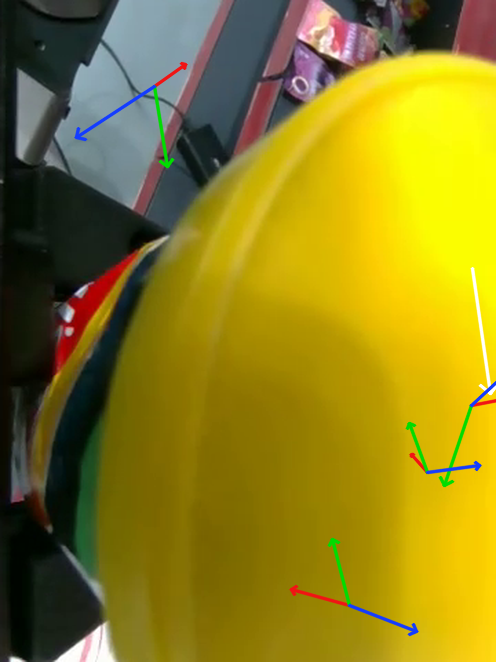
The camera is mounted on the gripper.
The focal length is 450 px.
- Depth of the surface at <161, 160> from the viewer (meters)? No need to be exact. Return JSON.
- {"estimate_m": 1.1}
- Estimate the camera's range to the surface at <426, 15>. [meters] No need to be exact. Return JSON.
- {"estimate_m": 1.0}
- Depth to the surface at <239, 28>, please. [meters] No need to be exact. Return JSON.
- {"estimate_m": 1.3}
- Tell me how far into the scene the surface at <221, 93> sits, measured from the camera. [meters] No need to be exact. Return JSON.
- {"estimate_m": 1.3}
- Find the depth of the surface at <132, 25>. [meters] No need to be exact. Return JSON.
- {"estimate_m": 1.2}
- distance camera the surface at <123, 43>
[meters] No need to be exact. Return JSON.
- {"estimate_m": 1.2}
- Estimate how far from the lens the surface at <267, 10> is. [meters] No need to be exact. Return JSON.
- {"estimate_m": 1.4}
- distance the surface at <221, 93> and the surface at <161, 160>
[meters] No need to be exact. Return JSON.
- {"estimate_m": 0.3}
